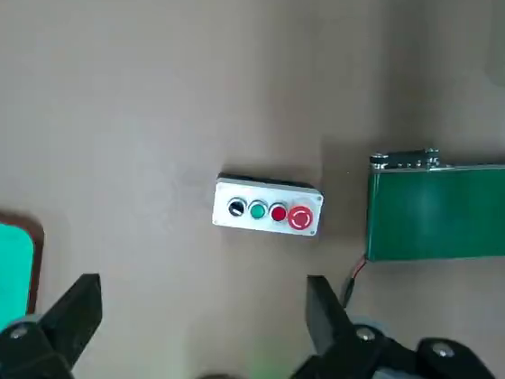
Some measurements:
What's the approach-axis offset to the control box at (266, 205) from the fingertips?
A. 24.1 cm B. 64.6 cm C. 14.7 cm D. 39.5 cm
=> D
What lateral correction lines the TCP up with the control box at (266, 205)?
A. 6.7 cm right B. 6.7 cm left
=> A
